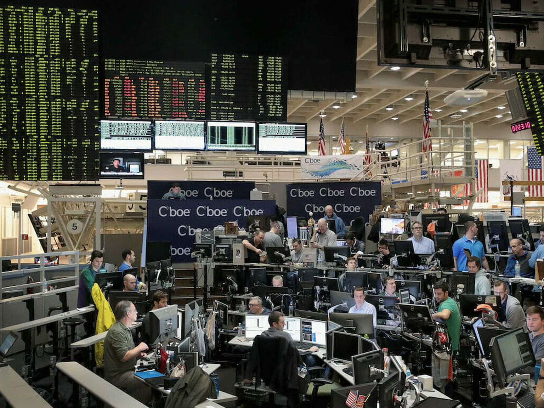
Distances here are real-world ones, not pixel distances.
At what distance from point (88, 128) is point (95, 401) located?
389 cm

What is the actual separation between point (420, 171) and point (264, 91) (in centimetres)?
1231

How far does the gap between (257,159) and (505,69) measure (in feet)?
43.7

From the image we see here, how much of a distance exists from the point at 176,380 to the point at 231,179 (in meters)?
13.6

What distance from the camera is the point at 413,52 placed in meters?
5.62

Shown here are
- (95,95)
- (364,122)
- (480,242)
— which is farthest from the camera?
(364,122)

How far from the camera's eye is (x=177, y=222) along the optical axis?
43.2 feet

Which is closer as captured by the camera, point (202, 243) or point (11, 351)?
point (11, 351)

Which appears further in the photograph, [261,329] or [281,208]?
[281,208]

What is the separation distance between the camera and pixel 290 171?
68.4 feet

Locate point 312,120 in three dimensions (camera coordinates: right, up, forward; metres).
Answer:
(1.98, 4.04, 26.04)

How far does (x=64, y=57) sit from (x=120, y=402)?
5.31m

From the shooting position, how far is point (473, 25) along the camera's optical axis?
570 centimetres

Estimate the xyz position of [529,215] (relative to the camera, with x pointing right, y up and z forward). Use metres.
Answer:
(11.31, -0.51, 23.57)

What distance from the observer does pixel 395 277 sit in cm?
997

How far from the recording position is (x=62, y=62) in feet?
26.1

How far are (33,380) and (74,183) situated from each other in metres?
5.60

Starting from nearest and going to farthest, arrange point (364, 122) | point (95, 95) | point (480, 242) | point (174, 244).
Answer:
point (95, 95)
point (480, 242)
point (174, 244)
point (364, 122)

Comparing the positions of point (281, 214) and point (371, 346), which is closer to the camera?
point (371, 346)

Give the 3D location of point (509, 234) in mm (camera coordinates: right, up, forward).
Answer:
(5660, -721, 12775)

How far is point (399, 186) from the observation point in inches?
701

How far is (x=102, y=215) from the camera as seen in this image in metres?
17.0

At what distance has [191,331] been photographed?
6.48 meters
